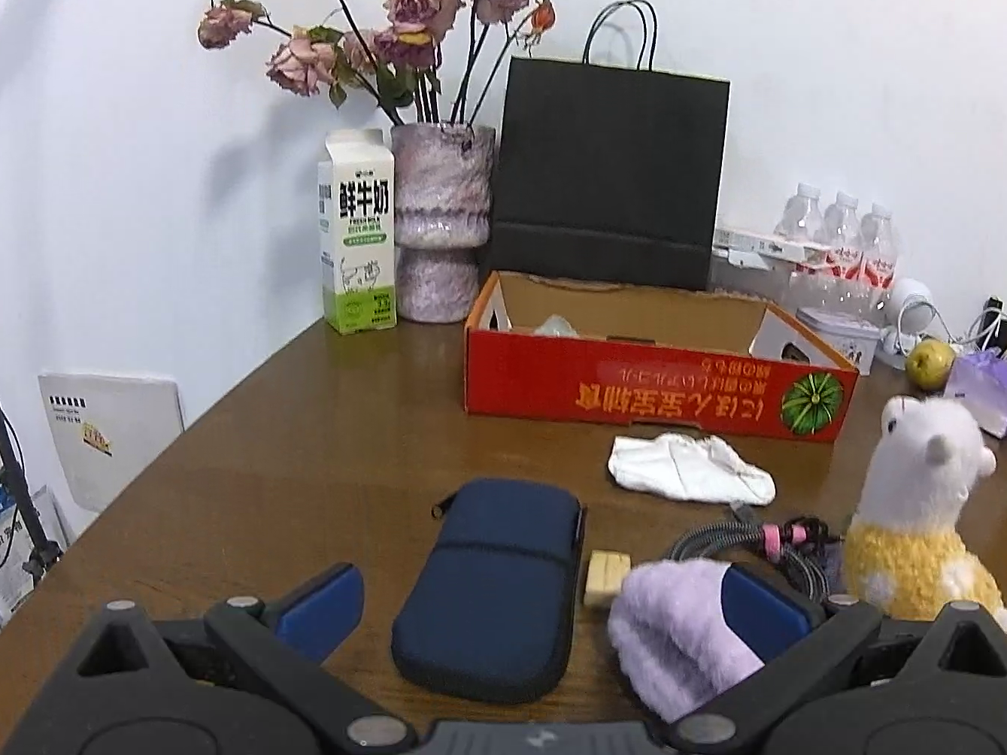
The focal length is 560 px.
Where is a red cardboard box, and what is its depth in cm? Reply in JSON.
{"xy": [659, 391], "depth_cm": 43.0}
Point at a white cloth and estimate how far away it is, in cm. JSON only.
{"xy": [690, 470], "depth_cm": 37.1}
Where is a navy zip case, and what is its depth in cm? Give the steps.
Position in the image: (494, 583)
Opposite edges: (418, 577), (576, 603)
Size in pixels = √((576 - 418)² + (603 - 577)²) = 160 px
True size ≈ 7.0 cm
Depth = focal length × true size / size in pixels = 560 × 7.0 / 160 = 24.5 cm
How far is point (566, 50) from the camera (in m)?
0.605
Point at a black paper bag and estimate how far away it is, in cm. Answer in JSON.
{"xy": [607, 177], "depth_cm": 58.1}
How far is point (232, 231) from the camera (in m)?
0.713
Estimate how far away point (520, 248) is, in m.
0.617
